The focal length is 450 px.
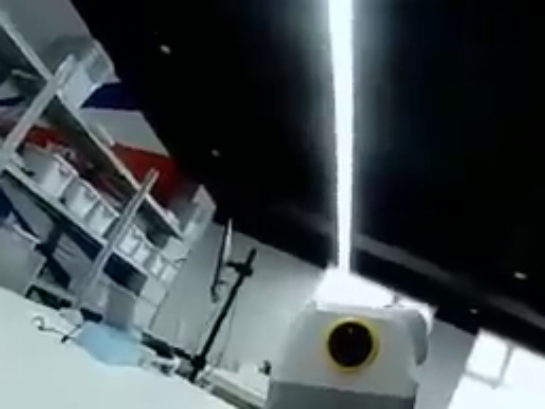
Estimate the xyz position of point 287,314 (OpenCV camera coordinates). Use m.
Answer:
(0.192, 1.412, 5.649)

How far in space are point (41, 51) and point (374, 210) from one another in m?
3.323

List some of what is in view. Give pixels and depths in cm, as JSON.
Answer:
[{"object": "white table", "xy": [5, 380], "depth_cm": 55.7}]

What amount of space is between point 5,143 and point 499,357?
5855 mm

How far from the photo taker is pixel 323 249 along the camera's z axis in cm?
588.8

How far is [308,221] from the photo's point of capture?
543.0 cm

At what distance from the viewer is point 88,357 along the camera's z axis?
1.145m

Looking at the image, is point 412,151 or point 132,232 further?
point 132,232

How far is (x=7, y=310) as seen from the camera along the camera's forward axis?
1.056 meters

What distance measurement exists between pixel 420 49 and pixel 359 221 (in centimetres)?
264.5

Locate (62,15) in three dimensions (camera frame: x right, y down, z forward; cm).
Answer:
(-155.0, -145.5, 289.5)

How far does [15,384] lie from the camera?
0.569m

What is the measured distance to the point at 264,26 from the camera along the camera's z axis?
2.795 m

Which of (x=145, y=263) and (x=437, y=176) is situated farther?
(x=145, y=263)

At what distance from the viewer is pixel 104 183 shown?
12.334ft

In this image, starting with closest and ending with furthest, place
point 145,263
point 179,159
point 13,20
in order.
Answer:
point 13,20 < point 145,263 < point 179,159

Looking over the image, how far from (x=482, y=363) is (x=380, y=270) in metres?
1.869

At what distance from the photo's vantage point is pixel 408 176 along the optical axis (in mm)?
3620
